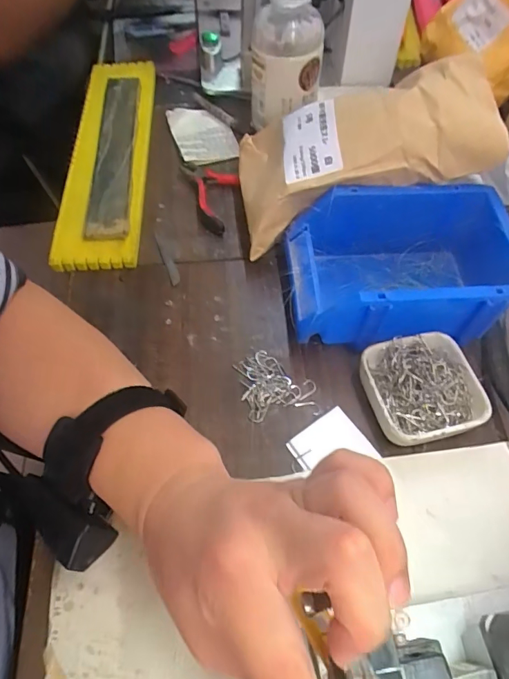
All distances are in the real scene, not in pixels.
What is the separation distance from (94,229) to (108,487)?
272mm

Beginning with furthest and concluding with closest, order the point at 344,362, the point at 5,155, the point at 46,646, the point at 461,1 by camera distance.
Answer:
1. the point at 5,155
2. the point at 461,1
3. the point at 344,362
4. the point at 46,646

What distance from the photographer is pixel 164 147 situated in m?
0.539

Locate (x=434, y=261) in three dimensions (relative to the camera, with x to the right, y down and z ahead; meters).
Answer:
(0.177, -0.076, 0.446)

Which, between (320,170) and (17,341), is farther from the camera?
(320,170)

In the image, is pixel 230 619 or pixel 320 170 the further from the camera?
pixel 320 170

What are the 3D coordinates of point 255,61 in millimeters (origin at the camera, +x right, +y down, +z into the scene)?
(1, -290, 477)

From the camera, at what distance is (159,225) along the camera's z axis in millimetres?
481

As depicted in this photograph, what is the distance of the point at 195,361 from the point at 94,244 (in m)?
0.161

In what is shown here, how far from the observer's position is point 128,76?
58.8cm

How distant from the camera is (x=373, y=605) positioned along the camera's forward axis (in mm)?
152

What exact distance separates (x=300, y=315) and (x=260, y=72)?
11.30 inches

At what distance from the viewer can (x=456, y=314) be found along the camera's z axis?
0.355 m

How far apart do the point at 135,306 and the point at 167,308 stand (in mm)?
29

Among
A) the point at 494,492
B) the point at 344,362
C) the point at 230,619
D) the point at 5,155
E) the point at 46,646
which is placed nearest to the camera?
the point at 230,619

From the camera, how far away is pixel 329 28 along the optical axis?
1.863 feet

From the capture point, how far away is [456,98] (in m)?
0.360

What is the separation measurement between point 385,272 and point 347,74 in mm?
401

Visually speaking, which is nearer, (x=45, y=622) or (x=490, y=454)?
(x=45, y=622)

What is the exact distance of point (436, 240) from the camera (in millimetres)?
434

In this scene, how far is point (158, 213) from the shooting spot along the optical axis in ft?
1.598

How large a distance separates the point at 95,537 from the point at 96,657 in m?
0.074

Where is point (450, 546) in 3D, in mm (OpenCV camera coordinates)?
(134, 141, 307)
